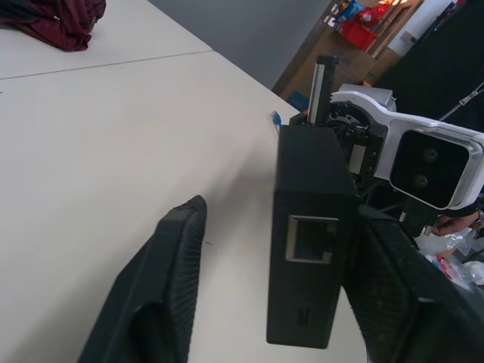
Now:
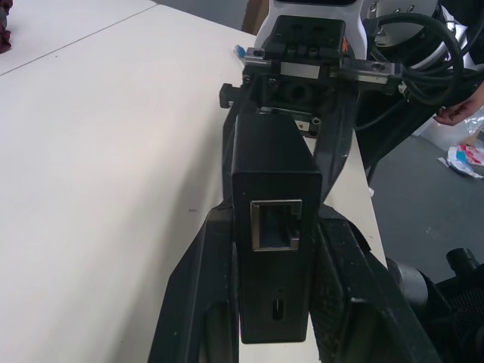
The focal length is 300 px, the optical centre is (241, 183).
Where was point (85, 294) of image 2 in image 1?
[100, 290]
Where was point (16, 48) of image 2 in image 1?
[90, 50]
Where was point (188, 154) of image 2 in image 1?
[214, 190]
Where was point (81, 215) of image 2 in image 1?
[112, 216]
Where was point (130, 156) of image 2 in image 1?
[164, 176]
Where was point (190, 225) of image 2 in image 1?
[204, 256]
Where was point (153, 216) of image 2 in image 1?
hidden
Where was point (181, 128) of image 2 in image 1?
[212, 165]
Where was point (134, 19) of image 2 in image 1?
[192, 57]
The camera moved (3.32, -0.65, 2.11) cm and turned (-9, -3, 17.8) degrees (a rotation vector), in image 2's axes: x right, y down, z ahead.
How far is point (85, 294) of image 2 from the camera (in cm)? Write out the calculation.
In image 1: (100, 290)
Lens distortion: small
Without the rotation = (100, 290) rotated by (9, 3, -17.8) degrees = (154, 271)
Disparity in x = 154 - 85 = 69 px
Pixels from centre = 154 - 241 = -87 px
Depth = (focal length · move right - pixels from centre · move ahead) / disparity = (300 · 3.32 - (-87) · 2.11) / 69 = (996 - (-183.57)) / 69 = 1179.57 / 69 = 17.1 cm
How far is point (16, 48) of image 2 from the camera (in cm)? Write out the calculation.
In image 1: (90, 50)
Lens distortion: too large to triangulate
Depth by eye ≈ 32.5 cm
